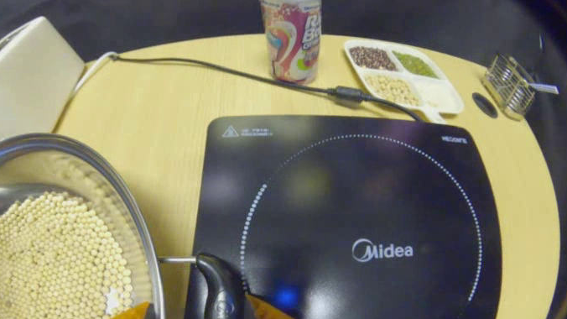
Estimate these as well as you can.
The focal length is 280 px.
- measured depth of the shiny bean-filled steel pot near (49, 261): 14.7 cm.
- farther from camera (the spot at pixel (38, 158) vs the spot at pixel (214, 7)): The spot at pixel (214, 7).
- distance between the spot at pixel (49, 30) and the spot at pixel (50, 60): 6.8 cm.
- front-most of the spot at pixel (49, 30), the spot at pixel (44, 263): The spot at pixel (44, 263).
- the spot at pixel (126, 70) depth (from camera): 37.8 cm.
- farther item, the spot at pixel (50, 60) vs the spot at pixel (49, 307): The spot at pixel (50, 60).
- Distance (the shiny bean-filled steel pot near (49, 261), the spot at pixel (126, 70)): 36.3 cm.
